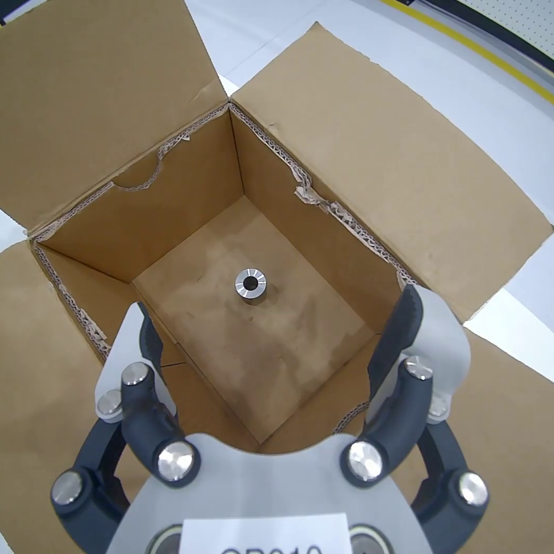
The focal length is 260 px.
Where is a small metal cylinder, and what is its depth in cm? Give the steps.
Location: (251, 281)
Opposite edges: (234, 286), (266, 286)
Apparent size = 266 - 234 = 32 px
Physical size: about 3.8 cm
Depth = focal length * physical size / apparent size = 260 * 3.8 / 32 = 30.9 cm
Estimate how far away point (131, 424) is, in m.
0.071
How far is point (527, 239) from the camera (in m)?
0.206
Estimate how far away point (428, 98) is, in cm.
131.3
